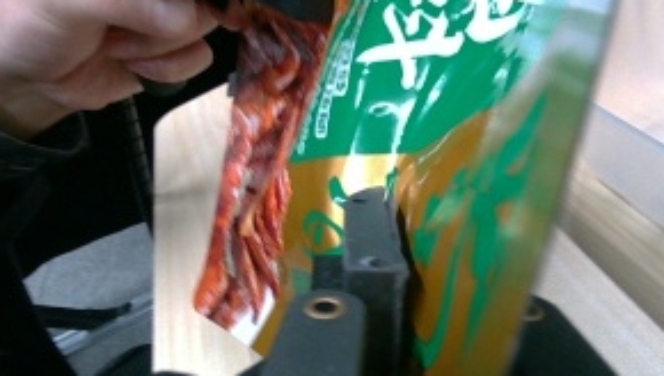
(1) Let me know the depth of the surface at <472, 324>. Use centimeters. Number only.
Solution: 6.4
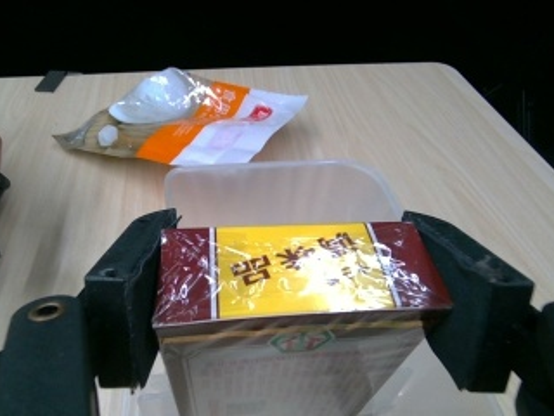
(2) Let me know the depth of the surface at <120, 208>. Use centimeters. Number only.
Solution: 30.7
